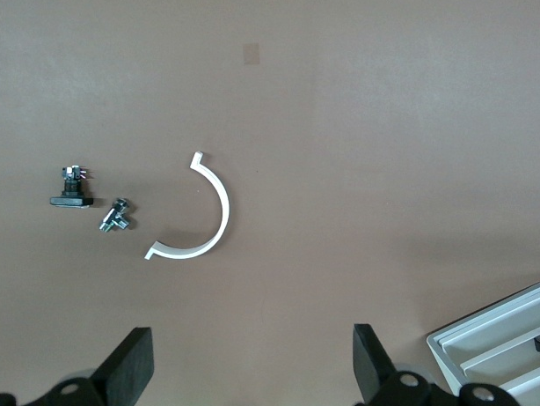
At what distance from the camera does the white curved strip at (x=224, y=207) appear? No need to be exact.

55cm

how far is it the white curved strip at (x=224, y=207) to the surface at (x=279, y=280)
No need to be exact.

16cm

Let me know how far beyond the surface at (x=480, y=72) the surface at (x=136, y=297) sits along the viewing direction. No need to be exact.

9cm

